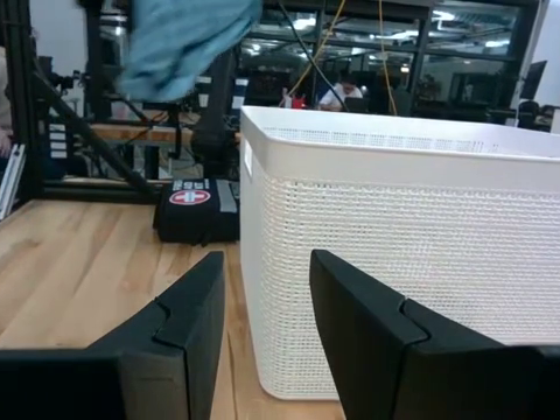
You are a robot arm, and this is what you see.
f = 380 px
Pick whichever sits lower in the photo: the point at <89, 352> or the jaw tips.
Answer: the point at <89, 352>
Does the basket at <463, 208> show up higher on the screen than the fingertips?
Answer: yes
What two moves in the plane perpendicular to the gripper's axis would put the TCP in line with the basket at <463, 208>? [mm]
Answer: right 129; down 27
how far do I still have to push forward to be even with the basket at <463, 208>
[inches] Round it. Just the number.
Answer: 5
